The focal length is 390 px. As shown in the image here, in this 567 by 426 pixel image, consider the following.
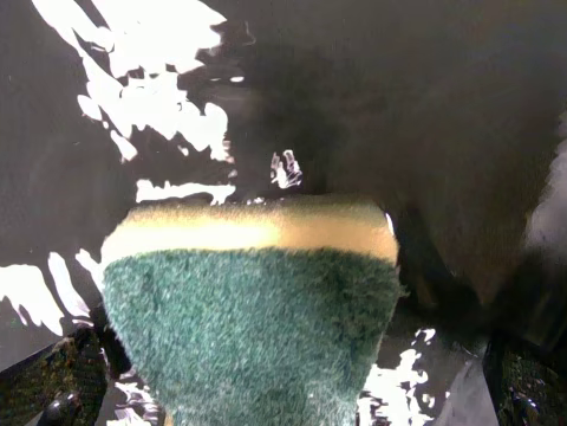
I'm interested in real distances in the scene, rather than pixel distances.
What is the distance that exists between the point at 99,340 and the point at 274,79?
0.076 m

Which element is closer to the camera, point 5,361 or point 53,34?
point 53,34

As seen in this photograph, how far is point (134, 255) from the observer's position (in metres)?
0.077

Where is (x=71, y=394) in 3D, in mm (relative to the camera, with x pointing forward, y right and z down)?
(84, -46, 40)

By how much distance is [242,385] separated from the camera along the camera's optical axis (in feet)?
0.262

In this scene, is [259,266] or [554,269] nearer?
[259,266]

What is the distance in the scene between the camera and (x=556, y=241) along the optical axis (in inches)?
3.69

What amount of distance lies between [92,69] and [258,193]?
44 mm

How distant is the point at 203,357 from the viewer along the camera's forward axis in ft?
0.259

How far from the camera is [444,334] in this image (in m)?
0.100

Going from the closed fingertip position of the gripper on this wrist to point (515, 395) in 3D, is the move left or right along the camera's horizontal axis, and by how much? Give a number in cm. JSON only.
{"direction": "right", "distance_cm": 4.9}

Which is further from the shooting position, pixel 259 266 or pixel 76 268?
pixel 76 268

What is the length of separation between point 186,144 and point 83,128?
0.074 ft

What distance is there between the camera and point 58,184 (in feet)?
0.290

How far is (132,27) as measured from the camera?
8.0 centimetres

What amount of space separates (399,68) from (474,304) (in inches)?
2.46

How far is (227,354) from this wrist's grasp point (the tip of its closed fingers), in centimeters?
2.2

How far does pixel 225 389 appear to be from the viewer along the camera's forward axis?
8.1 cm

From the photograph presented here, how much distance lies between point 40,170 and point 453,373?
0.116 metres

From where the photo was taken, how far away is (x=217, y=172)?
8.8cm

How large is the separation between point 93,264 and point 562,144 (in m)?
0.115

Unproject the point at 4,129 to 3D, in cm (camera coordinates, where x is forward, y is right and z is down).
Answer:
(8.5, -6.1, -1.8)

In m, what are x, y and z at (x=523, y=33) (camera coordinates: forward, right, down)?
(0.081, 0.052, -0.039)

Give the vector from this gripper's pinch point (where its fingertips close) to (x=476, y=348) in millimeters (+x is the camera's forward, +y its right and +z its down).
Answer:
(7, 51, 3)
